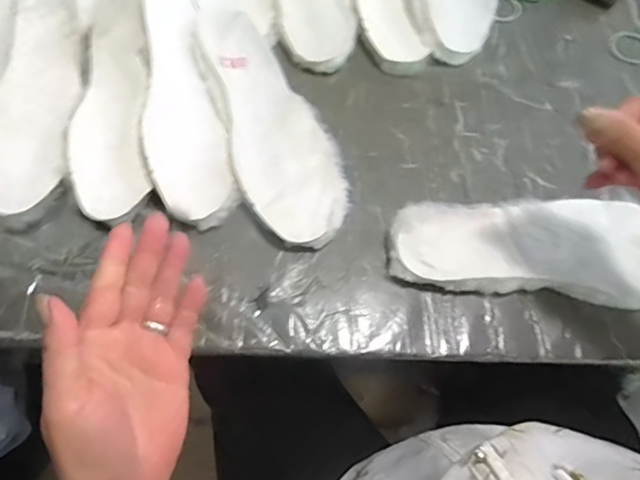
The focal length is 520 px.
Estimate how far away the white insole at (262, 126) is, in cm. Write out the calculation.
Edge pixels: (207, 4), (325, 242)
Physical size ≈ 26.2 cm
Size in the image = √((325 - 207)² + (242 - 4)²) = 266 px
Depth = focal length × physical size / size in the image = 520 × 26.2 / 266 = 51.2 cm
